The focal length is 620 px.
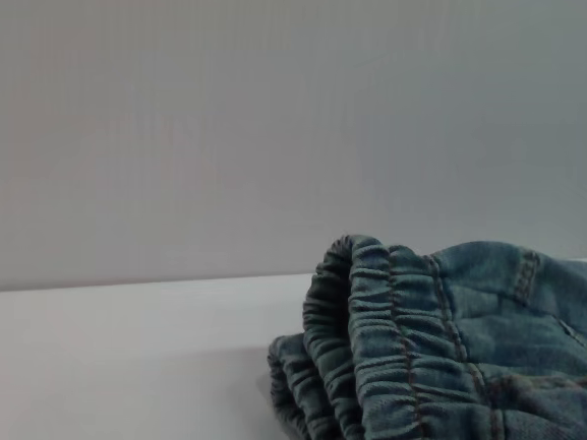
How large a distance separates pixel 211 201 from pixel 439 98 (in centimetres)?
15.1

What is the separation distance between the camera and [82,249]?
362 mm

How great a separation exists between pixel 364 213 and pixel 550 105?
0.14 metres

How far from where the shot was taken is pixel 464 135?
39.7cm

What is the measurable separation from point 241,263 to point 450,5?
19.4 cm

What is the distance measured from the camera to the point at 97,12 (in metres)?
0.30

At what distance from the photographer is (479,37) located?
0.37m

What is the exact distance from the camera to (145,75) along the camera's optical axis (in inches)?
12.76

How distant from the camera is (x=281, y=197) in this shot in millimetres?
382

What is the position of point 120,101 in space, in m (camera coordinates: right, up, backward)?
(-0.090, 0.062, -0.327)

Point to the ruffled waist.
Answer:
(393, 362)

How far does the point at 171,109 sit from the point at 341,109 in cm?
9.8

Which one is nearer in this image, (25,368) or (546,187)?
(25,368)

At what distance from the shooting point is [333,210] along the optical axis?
397mm

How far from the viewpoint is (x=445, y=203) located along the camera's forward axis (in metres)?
0.42

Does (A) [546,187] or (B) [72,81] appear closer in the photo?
(B) [72,81]

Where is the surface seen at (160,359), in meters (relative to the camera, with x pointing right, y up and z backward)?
(-0.069, -0.072, -0.320)
